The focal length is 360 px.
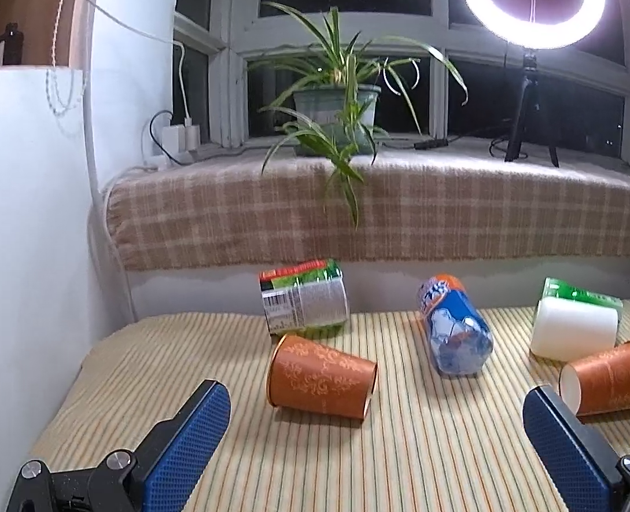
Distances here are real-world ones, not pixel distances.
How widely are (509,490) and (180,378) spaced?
1.134 ft

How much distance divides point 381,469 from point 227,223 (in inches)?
14.39

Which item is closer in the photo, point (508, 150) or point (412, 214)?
point (412, 214)

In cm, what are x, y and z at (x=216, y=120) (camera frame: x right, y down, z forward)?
(-34.3, -45.5, 110.8)

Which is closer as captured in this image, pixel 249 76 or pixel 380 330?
pixel 380 330

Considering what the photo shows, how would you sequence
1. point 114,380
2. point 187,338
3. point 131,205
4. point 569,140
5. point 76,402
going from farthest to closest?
1. point 569,140
2. point 131,205
3. point 187,338
4. point 114,380
5. point 76,402

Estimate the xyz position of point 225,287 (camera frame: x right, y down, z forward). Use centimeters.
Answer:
(-13.5, 4.4, 52.1)

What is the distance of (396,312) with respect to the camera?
51.4 cm

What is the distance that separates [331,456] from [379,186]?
329mm

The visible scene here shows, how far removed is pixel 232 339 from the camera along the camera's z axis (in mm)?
437

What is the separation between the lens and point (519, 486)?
0.652ft

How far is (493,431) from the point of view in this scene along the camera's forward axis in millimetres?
259

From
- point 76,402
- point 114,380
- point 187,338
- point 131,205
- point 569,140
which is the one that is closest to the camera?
point 76,402

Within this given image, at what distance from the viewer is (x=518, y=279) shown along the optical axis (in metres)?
0.482

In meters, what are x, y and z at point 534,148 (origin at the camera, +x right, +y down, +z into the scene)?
(0.803, -0.426, 1.112)

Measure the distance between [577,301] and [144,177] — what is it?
0.619 meters

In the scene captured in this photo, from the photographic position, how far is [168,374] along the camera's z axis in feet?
1.218

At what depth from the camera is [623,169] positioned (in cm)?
105.2

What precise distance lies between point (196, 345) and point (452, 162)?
1.393 feet

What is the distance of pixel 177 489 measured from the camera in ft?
0.231

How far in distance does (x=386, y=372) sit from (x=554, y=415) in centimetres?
29.4

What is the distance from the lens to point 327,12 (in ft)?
3.359

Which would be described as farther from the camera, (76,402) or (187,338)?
(187,338)
